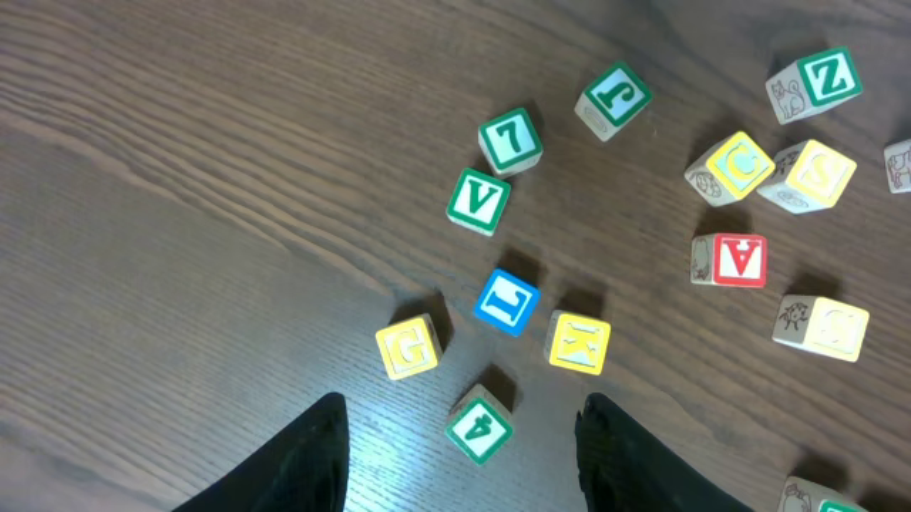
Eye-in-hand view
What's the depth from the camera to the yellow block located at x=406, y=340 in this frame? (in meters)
roughly 0.268 meters
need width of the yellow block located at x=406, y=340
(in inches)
roughly 1.3 inches
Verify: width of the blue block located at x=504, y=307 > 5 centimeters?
no
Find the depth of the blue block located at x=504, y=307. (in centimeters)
roughly 26.5 centimeters
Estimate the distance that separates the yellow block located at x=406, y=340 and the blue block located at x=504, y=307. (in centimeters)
roughly 6.0 centimeters
